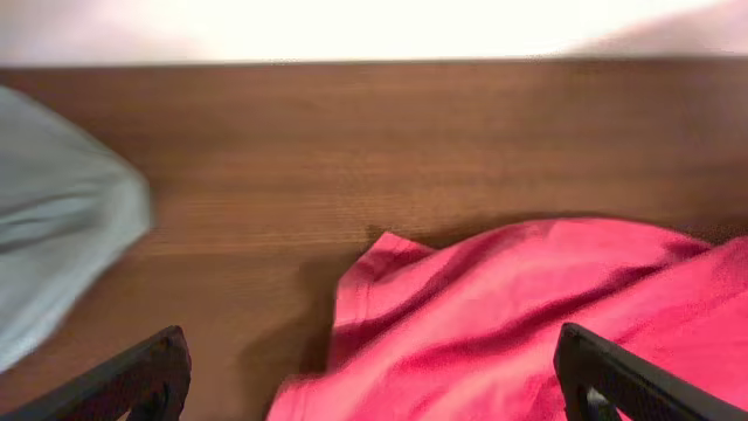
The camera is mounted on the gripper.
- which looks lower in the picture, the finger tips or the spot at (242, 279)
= the finger tips
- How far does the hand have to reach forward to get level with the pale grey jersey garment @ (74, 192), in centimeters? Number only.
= 15.0
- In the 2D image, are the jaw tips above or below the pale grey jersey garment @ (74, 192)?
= below
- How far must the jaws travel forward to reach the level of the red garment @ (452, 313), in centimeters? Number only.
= 11.0
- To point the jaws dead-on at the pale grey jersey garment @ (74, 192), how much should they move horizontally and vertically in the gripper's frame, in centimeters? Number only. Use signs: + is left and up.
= [19.2, -2.3]
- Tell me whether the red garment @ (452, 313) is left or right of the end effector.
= right
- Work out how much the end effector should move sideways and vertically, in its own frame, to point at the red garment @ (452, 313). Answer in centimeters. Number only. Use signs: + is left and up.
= [-4.8, -8.6]
